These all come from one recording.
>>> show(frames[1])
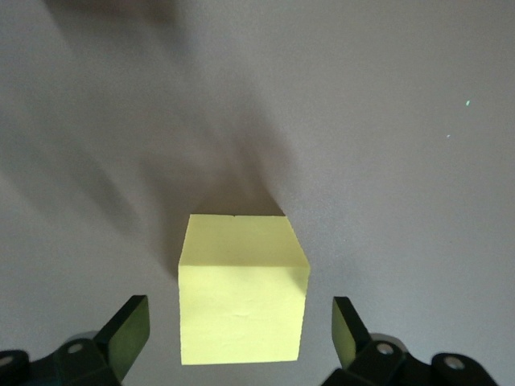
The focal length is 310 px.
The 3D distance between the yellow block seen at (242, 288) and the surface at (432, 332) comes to 19.8 centimetres.
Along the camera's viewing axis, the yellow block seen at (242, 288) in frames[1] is 14.5 centimetres out.
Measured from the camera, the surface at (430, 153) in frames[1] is 20.1 centimetres away.
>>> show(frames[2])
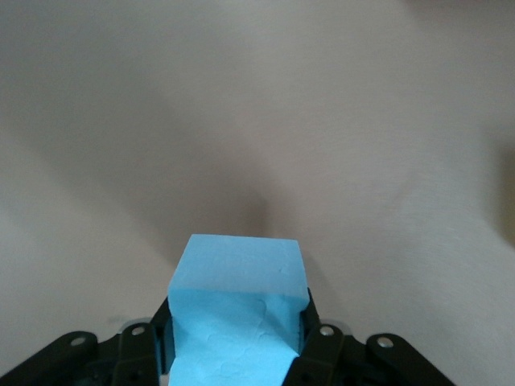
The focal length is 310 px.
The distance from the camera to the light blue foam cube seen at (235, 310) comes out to 12.5 centimetres.
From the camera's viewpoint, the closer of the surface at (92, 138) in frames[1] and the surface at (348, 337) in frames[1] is the surface at (348, 337) in frames[1].
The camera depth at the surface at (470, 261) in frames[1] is 23.5 centimetres.
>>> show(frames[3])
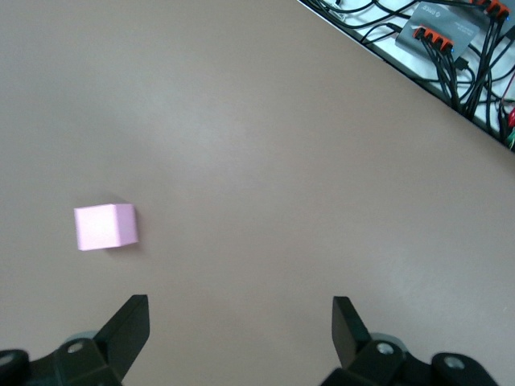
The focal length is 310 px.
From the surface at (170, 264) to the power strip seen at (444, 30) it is 55.3 centimetres.
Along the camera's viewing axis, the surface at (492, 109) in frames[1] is 19.5 centimetres out.
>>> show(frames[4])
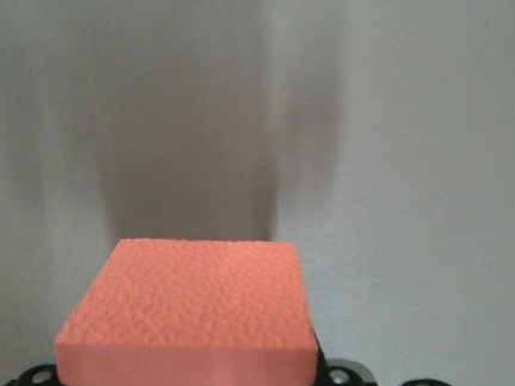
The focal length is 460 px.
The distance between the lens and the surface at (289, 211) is 19.6 centimetres.
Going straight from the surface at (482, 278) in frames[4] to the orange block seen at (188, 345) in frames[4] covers 15.9 centimetres.
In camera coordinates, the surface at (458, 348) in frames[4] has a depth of 22.1 centimetres.
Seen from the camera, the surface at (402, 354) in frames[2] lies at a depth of 10.0 centimetres.
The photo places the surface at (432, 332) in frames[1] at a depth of 25.5 centimetres.
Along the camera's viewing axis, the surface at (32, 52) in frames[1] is 15.7 centimetres out.
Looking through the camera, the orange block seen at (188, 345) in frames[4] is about 10.2 centimetres away.
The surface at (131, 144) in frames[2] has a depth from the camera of 21.7 centimetres.
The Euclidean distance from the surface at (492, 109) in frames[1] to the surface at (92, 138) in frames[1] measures 24.3 centimetres.
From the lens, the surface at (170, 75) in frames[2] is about 20.3 centimetres away.
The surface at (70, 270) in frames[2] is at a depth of 24.5 centimetres.
